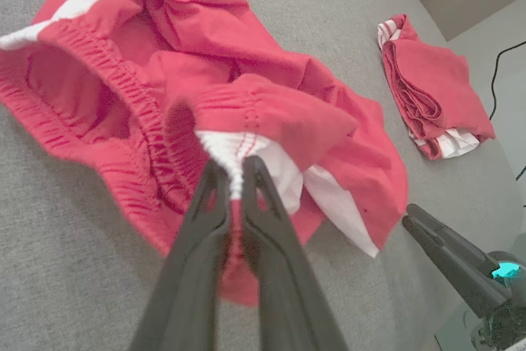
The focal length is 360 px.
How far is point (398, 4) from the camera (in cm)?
55.9
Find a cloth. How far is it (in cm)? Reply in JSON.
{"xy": [440, 105], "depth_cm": 36.6}
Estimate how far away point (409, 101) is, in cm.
38.9
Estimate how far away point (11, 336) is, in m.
0.145
